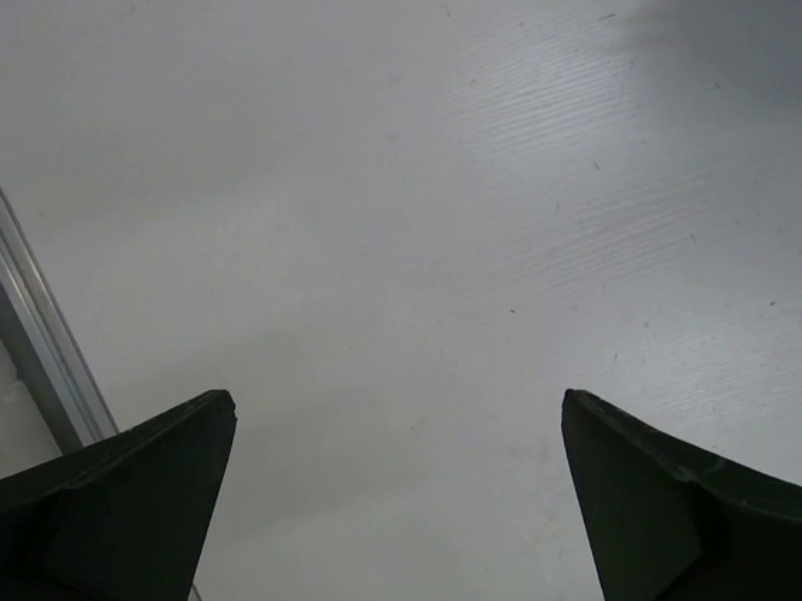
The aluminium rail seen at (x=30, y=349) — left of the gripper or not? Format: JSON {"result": true}
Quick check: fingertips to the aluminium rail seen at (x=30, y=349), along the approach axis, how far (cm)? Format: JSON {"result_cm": 15.9}
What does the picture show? It shows a robot gripper's two dark fingers over a plain, light grey surface marked with small specks, with a metal strip at the left edge.
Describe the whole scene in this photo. A pale, mostly bare surface with small dark specks and some faint streaks fills most of the view. A silvery metal strip runs along the left side, with something whitish beyond it. Two black gripper fingers reach in from the lower left and lower right corners.
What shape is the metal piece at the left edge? Long, straight and narrow.
